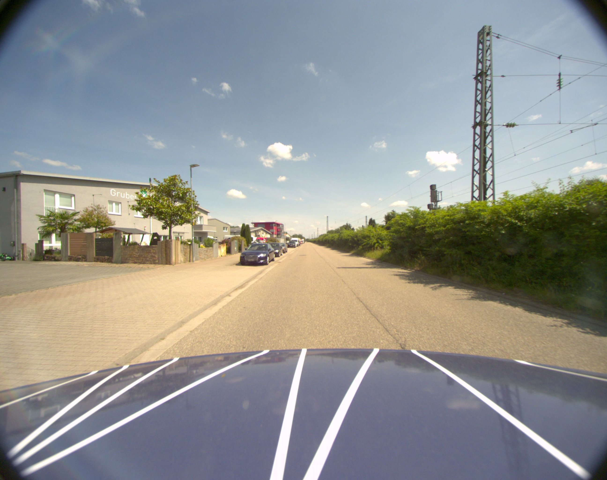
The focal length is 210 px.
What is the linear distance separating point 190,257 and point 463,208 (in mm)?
15228

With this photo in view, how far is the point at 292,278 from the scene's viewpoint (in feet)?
31.6

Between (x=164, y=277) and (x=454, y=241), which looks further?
(x=164, y=277)

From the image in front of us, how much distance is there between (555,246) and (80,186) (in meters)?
28.2

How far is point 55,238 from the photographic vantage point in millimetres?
16443

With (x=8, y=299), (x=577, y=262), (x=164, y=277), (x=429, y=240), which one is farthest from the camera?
(x=429, y=240)

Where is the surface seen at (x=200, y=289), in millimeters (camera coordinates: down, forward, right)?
(1637, 7460, -3653)

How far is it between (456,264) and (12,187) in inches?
1066

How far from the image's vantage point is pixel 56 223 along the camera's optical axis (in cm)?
1426

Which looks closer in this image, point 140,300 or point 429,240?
point 140,300

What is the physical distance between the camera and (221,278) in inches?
377

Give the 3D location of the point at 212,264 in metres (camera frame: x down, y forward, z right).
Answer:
(1.48, 14.62, -6.32)

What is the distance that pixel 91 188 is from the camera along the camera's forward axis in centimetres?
1863

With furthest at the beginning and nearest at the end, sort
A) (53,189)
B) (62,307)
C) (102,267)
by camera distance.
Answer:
(53,189)
(102,267)
(62,307)

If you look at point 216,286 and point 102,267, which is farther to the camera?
point 102,267

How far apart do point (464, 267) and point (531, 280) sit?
1641 millimetres

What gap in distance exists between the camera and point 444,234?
7.68 metres

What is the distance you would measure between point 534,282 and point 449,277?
2392 millimetres

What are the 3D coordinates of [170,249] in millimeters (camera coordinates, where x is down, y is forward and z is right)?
(391, 12499, -7865)

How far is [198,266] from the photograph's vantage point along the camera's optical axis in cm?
1328

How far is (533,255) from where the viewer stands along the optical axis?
577 cm

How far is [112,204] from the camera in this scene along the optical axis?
803 inches

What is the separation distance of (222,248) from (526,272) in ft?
64.1
